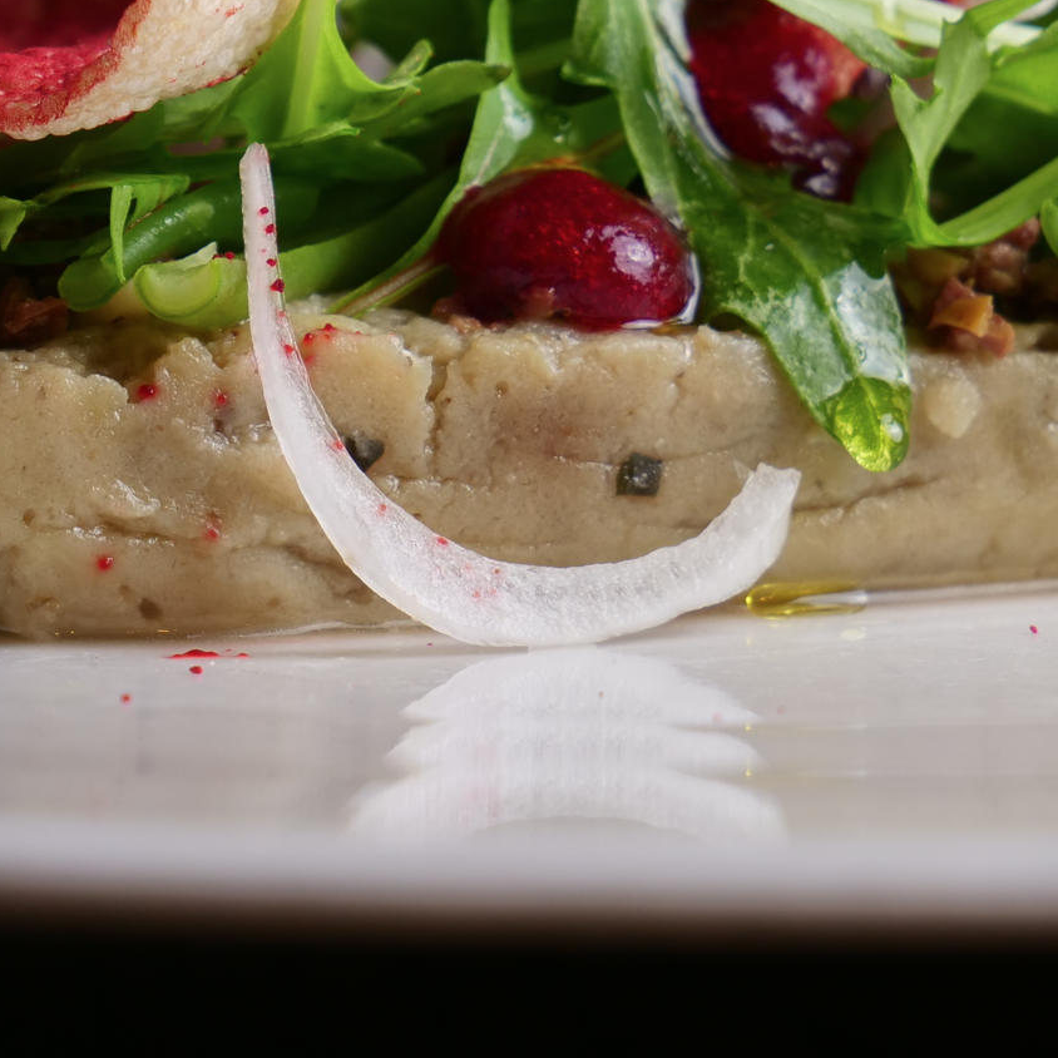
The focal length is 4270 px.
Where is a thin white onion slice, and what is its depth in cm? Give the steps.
Location: (456, 568)
Endpoints: (256, 369), (677, 614)
Size in pixels = sqrt((677 - 256)^2 + (614 - 369)^2) = 487 px
Real size ≈ 2.9 cm
Distance from the camera = focal length * real size / size in pixels = 4270 * 2.9 / 487 = 25.4 cm
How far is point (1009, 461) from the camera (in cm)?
27.8
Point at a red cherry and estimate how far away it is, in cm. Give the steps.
Location: (564, 252)
Endpoints: (441, 232), (691, 273)
Size in pixels = sqrt((691 - 441)^2 + (273 - 232)^2) = 253 px
Real size ≈ 1.6 cm
Distance from the camera = focal length * real size / size in pixels = 4270 * 1.6 / 253 = 27.0 cm
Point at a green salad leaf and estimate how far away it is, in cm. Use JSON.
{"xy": [698, 181], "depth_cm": 27.4}
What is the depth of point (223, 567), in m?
0.261
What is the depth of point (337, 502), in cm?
25.8
